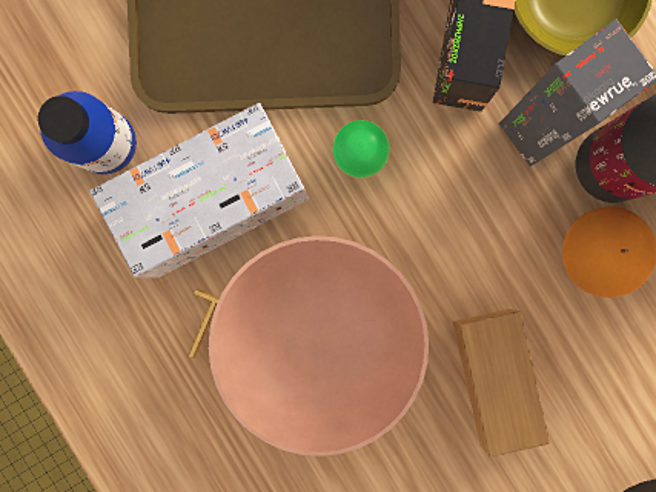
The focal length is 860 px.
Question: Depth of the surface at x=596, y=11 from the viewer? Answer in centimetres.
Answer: The z-distance from the camera to the surface at x=596, y=11 is 66.8 centimetres.

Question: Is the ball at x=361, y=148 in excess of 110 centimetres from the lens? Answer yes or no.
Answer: no

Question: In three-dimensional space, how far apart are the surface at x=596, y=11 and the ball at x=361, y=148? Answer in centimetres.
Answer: The straight-line distance between the surface at x=596, y=11 and the ball at x=361, y=148 is 21.6 centimetres.

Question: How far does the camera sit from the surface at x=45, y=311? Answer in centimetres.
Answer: The surface at x=45, y=311 appears at a camera distance of 67.7 centimetres.

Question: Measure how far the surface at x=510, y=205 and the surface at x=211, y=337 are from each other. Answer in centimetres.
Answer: The surface at x=510, y=205 and the surface at x=211, y=337 are 25.1 centimetres apart.

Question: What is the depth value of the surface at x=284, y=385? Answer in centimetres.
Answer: From where the picture was taken, the surface at x=284, y=385 is about 66.1 centimetres away.

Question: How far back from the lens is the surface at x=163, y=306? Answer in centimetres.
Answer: The surface at x=163, y=306 has a depth from the camera of 67.4 centimetres.

